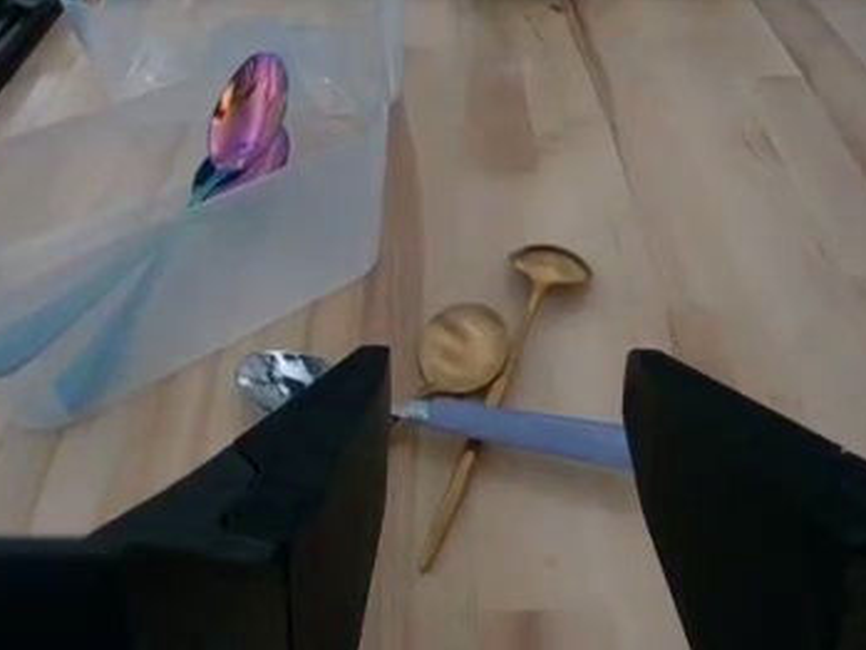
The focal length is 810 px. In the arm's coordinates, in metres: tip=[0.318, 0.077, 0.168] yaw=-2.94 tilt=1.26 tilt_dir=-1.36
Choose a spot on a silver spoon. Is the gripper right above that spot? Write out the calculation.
Silver spoon: pixel (276, 373)
Spot straight below the gripper: below the image
Error right in the image: about -0.086 m
Error up in the image: about 0.148 m
Image right, in the arm's axes = (cos(yaw), sin(yaw)) = (cos(-2.94), sin(-2.94)) = (-0.980, -0.200)
Image up, in the arm's axes = (-sin(yaw), cos(yaw)) = (0.200, -0.980)
Move = error right * image right + error up * image up = -0.086 * (-0.980, -0.200) + 0.148 * (0.200, -0.980) = (0.114, -0.128) m
New position = tip + move = (0.318, 0.077) + (0.114, -0.128) = (0.432, -0.051) m
Length of the move = sqrt(0.114^2 + (-0.128)^2) = 0.171 m
Lined up (within 0.02 m)? 0.171 >= 0.02, so no
